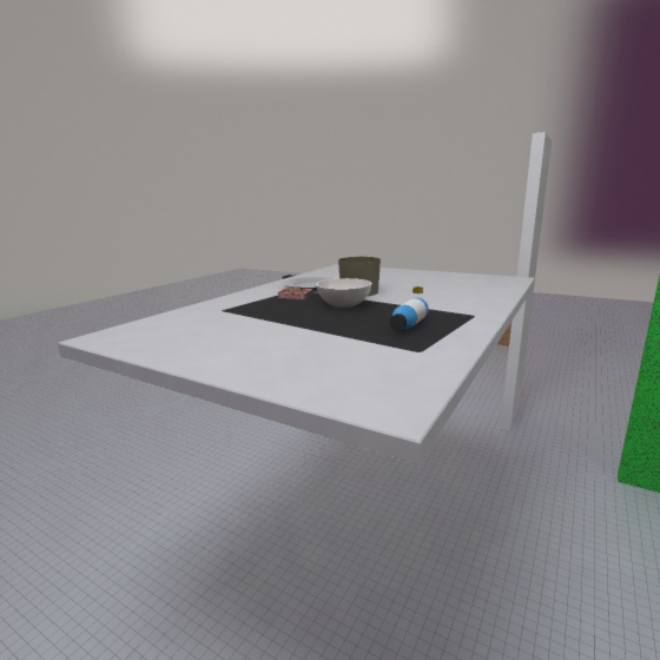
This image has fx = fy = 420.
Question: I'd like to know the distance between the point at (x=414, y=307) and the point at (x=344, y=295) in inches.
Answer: 7

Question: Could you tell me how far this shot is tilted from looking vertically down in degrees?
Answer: 73

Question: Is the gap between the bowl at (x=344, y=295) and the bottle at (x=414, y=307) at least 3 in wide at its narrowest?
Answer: Yep.

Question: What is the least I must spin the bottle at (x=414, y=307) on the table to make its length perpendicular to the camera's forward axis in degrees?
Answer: 60

